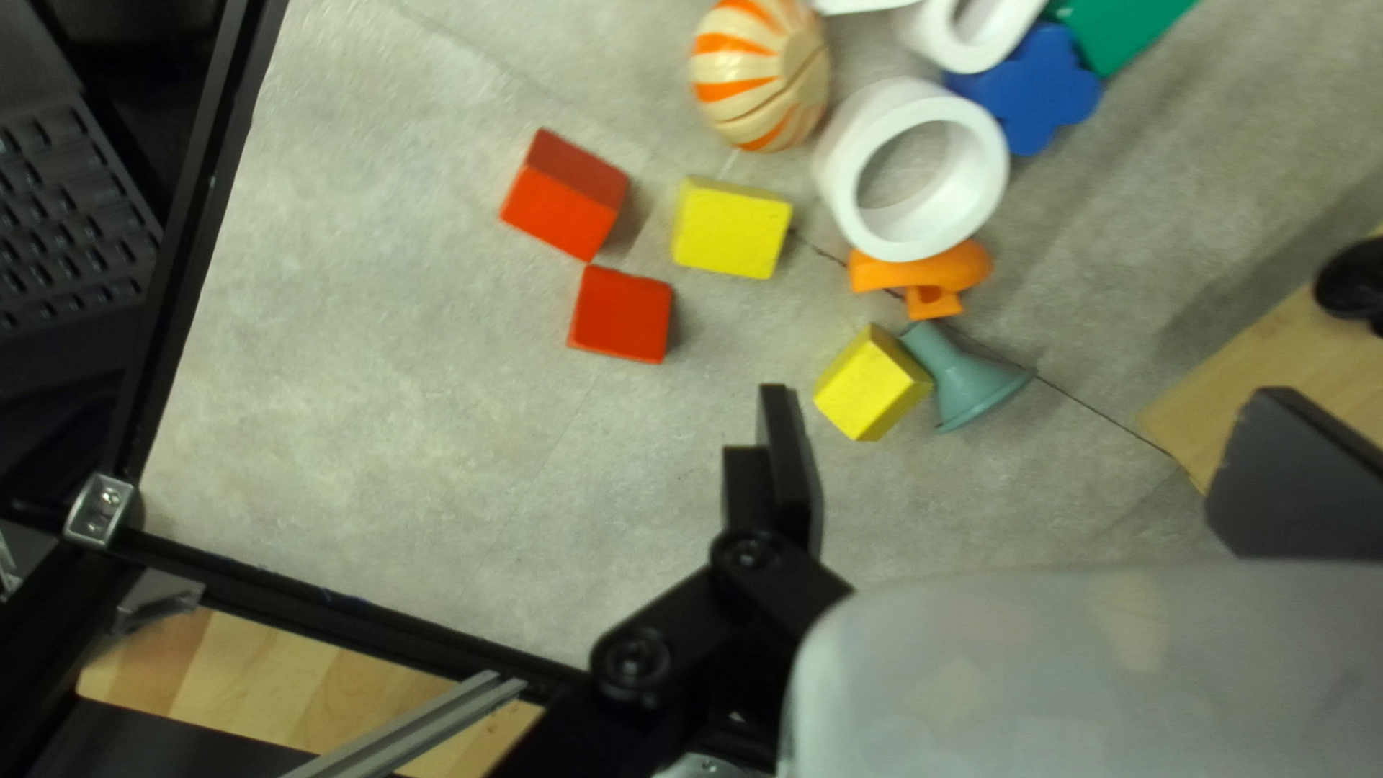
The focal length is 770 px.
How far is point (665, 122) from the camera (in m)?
0.311
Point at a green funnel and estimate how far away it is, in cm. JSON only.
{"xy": [977, 382], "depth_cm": 35.1}
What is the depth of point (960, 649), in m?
0.074
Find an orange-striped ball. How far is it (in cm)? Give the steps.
Pixel: (761, 60)
Opposite edges: (691, 76), (828, 76)
Size in the image = 828 - 691 = 137 px
Actual size ~ 4.9 cm
Depth = focal length * actual size / size in the image = 770 * 4.9 / 137 = 27.5 cm
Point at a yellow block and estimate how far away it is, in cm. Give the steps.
Pixel: (732, 217)
Opposite edges: (676, 218), (783, 239)
Size in the image = sqrt((783 - 676)**2 + (239 - 218)**2) = 109 px
Actual size ~ 4.3 cm
Depth = focal length * actual size / size in the image = 770 * 4.3 / 109 = 30.4 cm
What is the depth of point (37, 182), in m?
0.463
